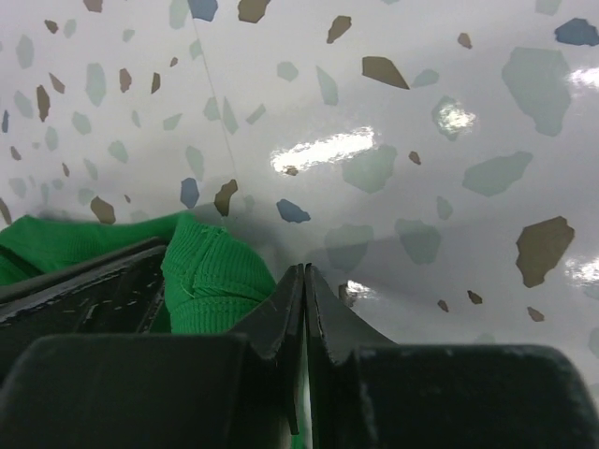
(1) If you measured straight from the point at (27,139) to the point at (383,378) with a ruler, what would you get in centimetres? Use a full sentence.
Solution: In the real scene, the point at (27,139) and the point at (383,378) are separated by 27.5 cm, point to point.
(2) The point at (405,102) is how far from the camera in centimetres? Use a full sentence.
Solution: Measured from the camera, the point at (405,102) is 12.4 cm away.
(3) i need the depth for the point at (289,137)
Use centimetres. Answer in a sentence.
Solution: The camera's distance to the point at (289,137) comes out to 14.7 cm.
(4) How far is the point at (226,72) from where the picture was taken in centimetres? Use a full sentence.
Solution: The distance from the camera to the point at (226,72) is 15.1 cm.
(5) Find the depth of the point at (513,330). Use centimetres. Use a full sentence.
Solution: From where the picture was taken, the point at (513,330) is about 13.0 cm away.
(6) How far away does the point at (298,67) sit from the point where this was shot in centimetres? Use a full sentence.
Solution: The point at (298,67) lies at roughly 13.8 cm from the camera.
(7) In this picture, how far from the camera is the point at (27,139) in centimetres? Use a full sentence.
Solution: The camera is separated from the point at (27,139) by 22.7 cm.
